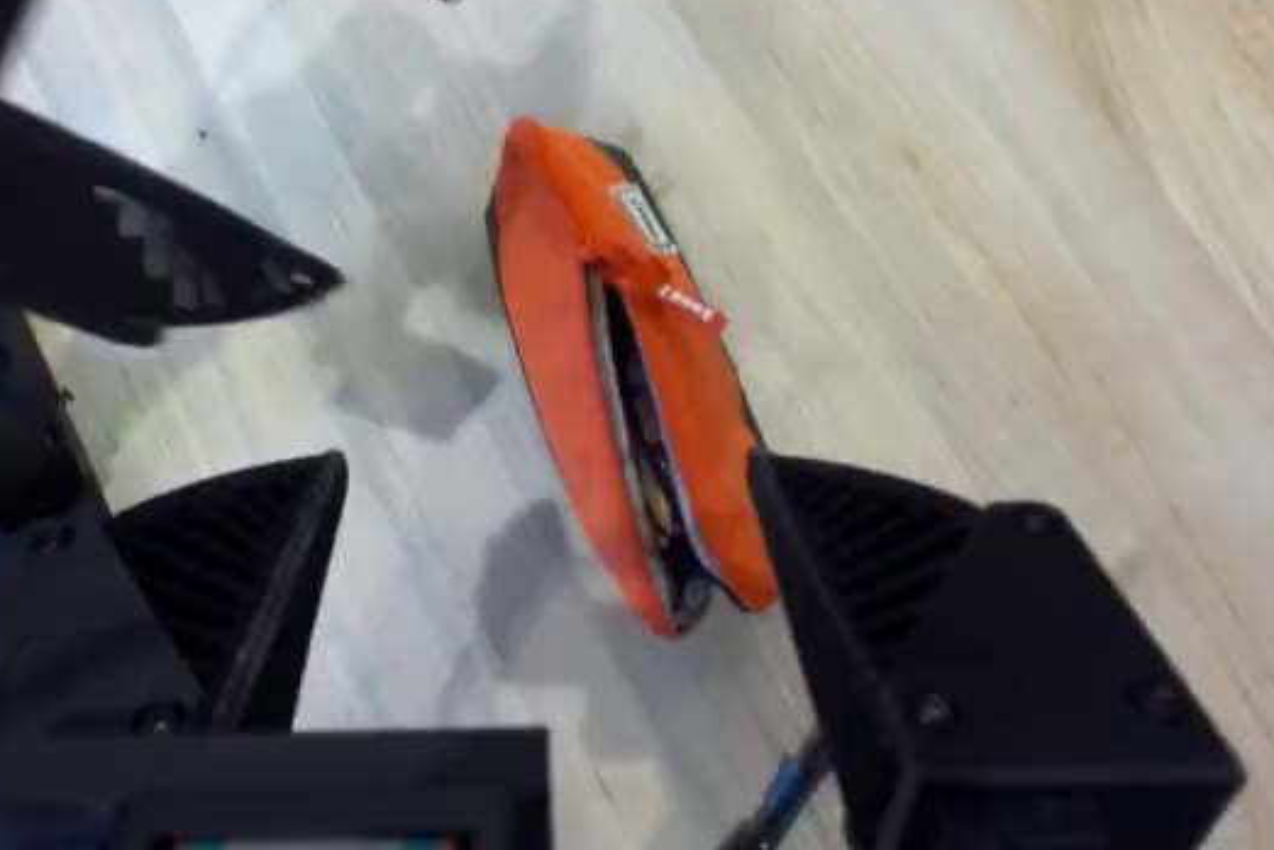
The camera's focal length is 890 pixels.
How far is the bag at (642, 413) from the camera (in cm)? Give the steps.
Actual span ≈ 21.8 cm
Edge pixels: (562, 129), (699, 616)
Span in the image = √((699 - 562)² + (616 - 129)²) = 506 px
Depth = focal length × actual span / span in the image = 890 × 21.8 / 506 = 38.3 cm
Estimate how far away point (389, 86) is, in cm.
46.7
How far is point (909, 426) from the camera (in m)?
0.402
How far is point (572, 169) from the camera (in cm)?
35.8
